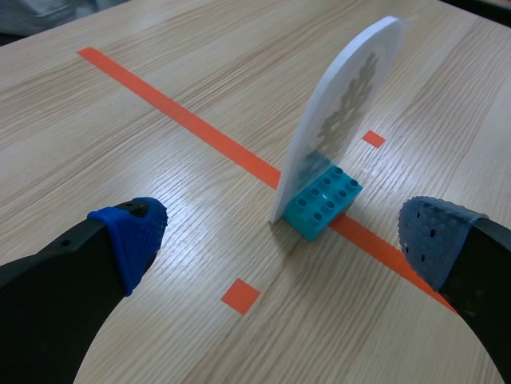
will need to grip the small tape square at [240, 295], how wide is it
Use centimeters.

1.9 centimeters

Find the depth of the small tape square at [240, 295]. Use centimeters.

22.0 centimeters

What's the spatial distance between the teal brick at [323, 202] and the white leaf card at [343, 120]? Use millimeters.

70 millimeters

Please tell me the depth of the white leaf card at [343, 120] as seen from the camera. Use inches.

8.0 inches

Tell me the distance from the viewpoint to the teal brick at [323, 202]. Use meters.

0.248 meters

